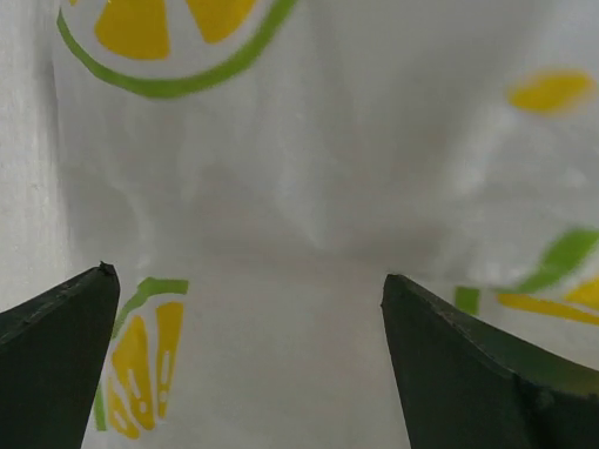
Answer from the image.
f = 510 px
(1) Is the printed citrus slice at x=179, y=4 on the gripper's line, within 1 inch? Reply YES or NO.
Solution: NO
(2) Is the gripper going to be short of the printed citrus slice at x=179, y=4 even after moving 6 inches in the direction it points? Reply YES or NO.
Solution: NO
